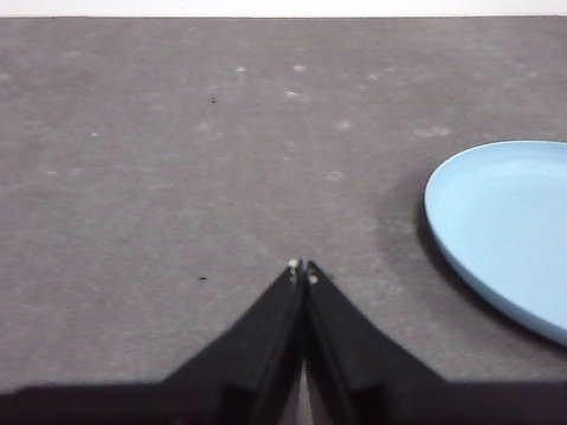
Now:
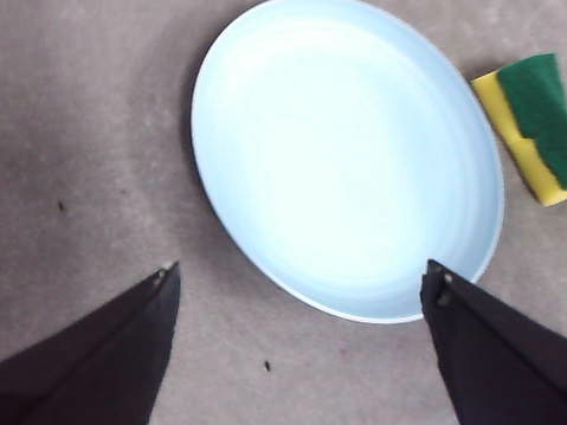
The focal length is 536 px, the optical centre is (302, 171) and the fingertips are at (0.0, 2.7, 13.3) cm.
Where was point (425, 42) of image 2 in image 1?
out of view
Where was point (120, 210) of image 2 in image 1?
[375, 281]
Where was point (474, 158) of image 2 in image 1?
out of view
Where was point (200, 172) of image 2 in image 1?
[444, 251]
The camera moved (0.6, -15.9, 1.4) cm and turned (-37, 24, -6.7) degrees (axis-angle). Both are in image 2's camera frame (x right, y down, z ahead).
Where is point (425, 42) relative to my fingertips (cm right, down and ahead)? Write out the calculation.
Same point in image 1: out of view, so can't triangulate
Depth ≈ 36.1 cm
Right of the camera = (x − centre x) × depth / focal length = (425 − 302) × 36.1 / 536 = 8.3 cm
Down from the camera = (y − centre y) × depth / focal length = (42 − 171) × 36.1 / 536 = -8.7 cm
From the fingertips = (right, down, depth) − fingertips = (8.3, -8.7, 36.1) − (0.0, 2.7, 13.3) = (8.3, -11.4, 22.8) cm
Would closing now pinch that exact spot? no
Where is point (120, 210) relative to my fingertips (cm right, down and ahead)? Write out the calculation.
Same point in image 1: (375, 281)
Lens distortion: small
With the camera's turn undone = (375, 281) rotated by (37, -24, 6.7) degrees = (142, -98)
Shift in y = -98 − 210 = -308 px
Pixels from centre = -98 − 171 = -269 px
Depth = (focal length × move down − pixels from centre × move ahead) / shift = (536 × (-15.9) − (-269) × 1.4) / (-308) = (-8522.4 − (-376.6)) / (-308) = -8145.8 / (-308) = 26.4 cm
Right of the camera = (x − centre x) × depth / focal length = (120 − 302) × 26.4 / 536 = -9.0 cm
Down from the camera = (y − centre y) × depth / focal length = (210 − 171) × 26.4 / 536 = 1.9 cm
From the fingertips = (right, down, depth) − fingertips = (-9.0, 1.9, 26.4) − (0.0, 2.7, 13.3) = (-9.0, -0.8, 13.1) cm
Would closing now pinch that exact spot? no
